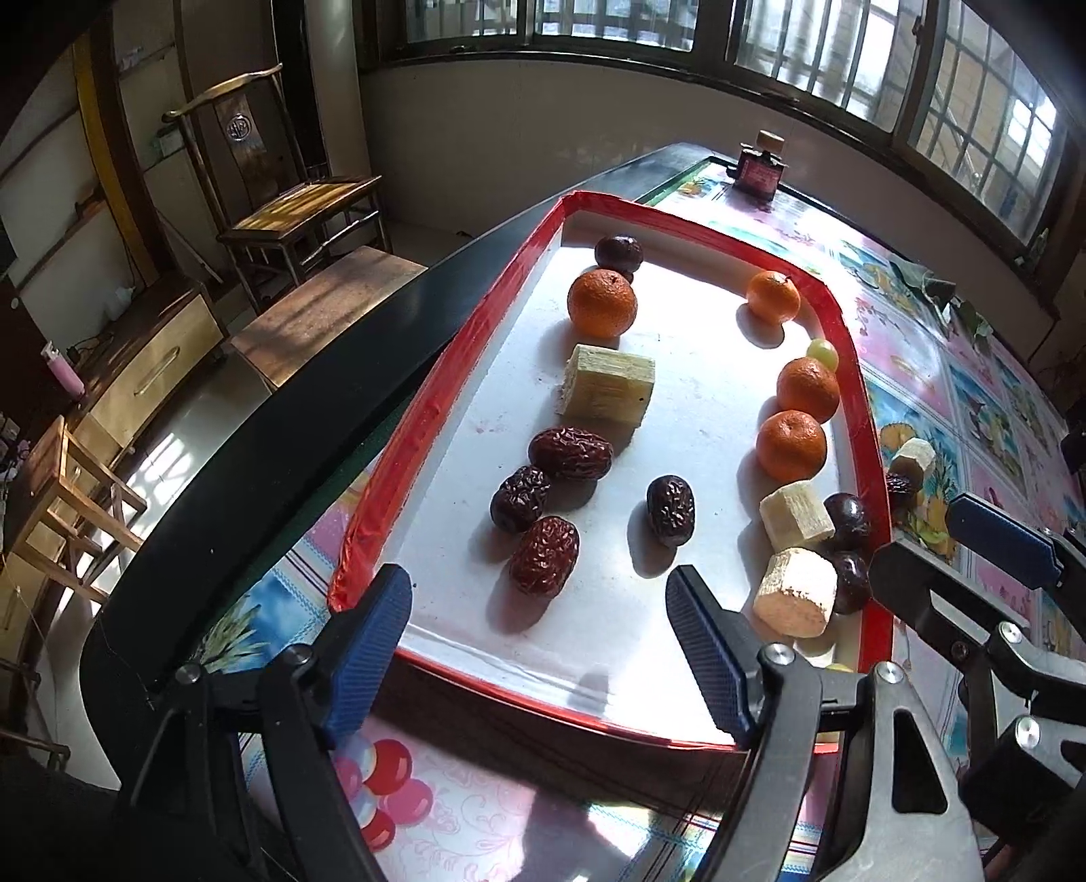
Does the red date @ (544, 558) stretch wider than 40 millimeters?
No.
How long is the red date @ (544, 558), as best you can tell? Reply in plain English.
In the real world, the longest dimension of the red date @ (544, 558) is about 28 millimeters.
